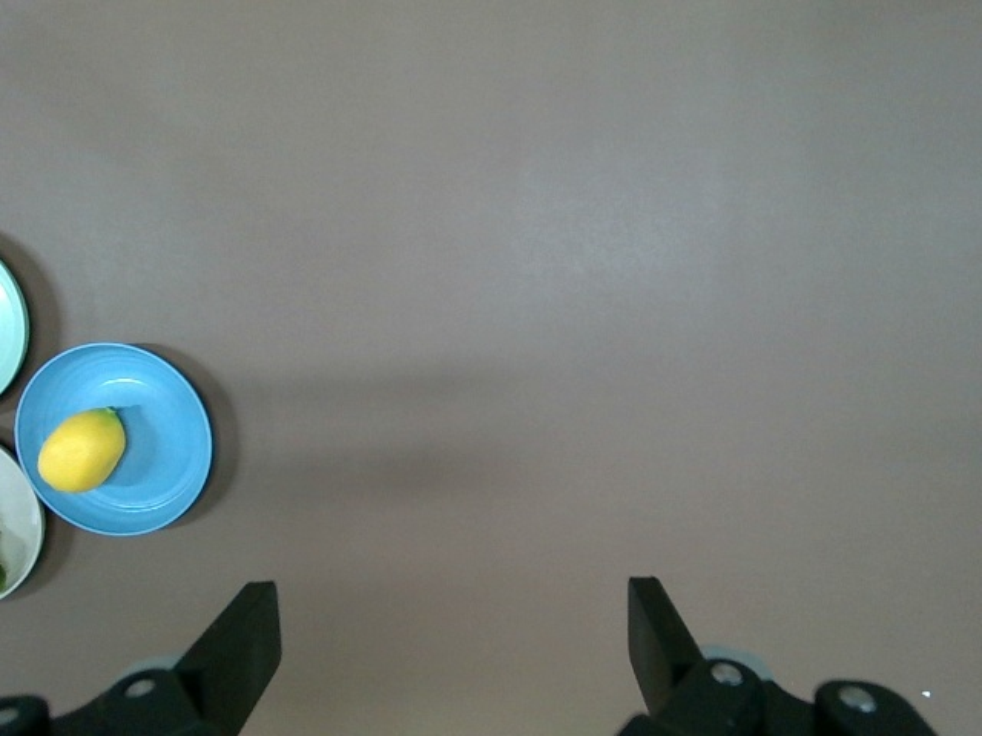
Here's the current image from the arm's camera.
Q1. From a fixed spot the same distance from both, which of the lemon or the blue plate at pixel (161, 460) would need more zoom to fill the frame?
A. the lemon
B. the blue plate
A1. A.

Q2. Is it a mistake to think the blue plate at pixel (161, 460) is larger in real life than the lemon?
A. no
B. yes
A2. A.

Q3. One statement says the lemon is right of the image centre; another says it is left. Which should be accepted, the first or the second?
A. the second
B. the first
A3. A.

